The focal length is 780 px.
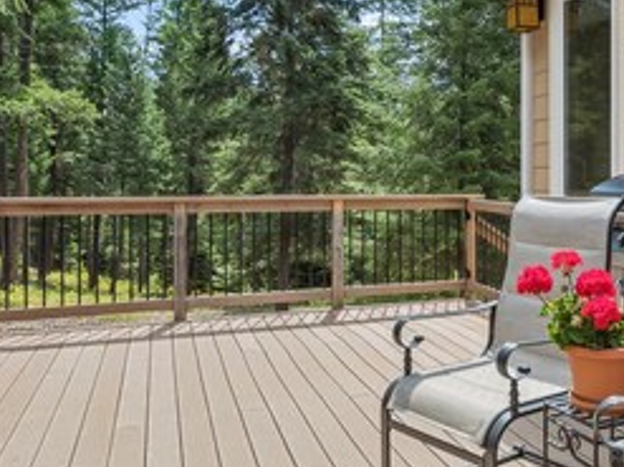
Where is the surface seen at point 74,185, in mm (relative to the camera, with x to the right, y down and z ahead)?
(-5511, -1253, 20926)

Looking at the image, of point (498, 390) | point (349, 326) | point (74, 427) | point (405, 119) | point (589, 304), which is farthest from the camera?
point (405, 119)

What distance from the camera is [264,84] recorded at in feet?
45.8

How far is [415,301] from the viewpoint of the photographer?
685 cm

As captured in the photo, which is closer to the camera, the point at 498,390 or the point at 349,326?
the point at 498,390

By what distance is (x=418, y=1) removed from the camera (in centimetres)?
1223

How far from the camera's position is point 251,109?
546 inches

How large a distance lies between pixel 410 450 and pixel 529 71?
10.6ft

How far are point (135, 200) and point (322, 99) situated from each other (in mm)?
7821

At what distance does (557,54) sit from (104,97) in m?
17.3

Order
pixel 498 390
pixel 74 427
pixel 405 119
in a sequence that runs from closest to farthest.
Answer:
pixel 498 390 < pixel 74 427 < pixel 405 119

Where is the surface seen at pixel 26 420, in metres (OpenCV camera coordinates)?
(-1.25, 0.84, 4.09)

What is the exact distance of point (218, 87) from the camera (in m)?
14.1

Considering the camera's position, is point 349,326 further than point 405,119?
No

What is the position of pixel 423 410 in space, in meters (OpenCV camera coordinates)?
(0.38, 0.59, 2.66)

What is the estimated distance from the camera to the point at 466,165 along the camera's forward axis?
11525 millimetres

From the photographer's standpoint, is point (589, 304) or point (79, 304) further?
point (79, 304)

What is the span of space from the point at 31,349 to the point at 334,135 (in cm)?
871

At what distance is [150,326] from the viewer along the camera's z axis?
6.06m

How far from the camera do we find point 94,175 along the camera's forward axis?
2101 cm

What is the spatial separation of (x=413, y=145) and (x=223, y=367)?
7603 mm

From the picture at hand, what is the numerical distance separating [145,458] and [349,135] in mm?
10608

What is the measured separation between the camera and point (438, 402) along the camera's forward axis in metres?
2.62
